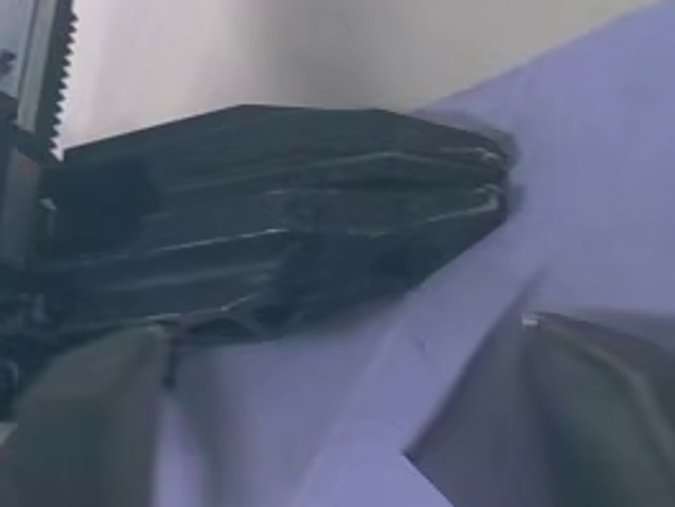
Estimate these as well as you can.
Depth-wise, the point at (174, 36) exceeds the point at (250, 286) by eleven centimetres.
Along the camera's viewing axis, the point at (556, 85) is fourteen centimetres out.
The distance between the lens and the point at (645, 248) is twelve centimetres.
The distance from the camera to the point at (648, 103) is thirteen centimetres.
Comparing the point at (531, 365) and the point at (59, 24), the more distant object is the point at (59, 24).
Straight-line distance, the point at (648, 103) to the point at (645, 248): two centimetres.
